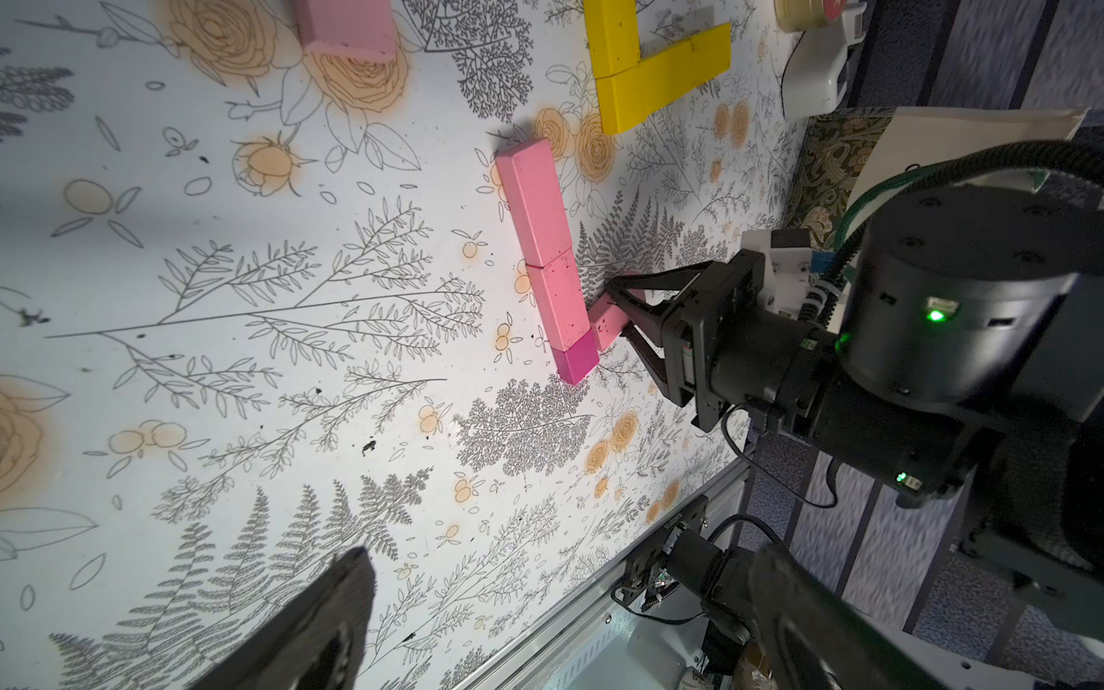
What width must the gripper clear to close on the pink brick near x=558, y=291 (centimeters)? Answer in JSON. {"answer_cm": 3.1}
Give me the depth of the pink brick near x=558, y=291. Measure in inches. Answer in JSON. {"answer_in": 9.5}
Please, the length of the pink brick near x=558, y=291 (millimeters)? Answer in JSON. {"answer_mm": 57}
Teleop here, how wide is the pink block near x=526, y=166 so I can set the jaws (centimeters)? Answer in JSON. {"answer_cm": 3.1}
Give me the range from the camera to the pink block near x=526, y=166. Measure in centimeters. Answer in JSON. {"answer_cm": 20.3}
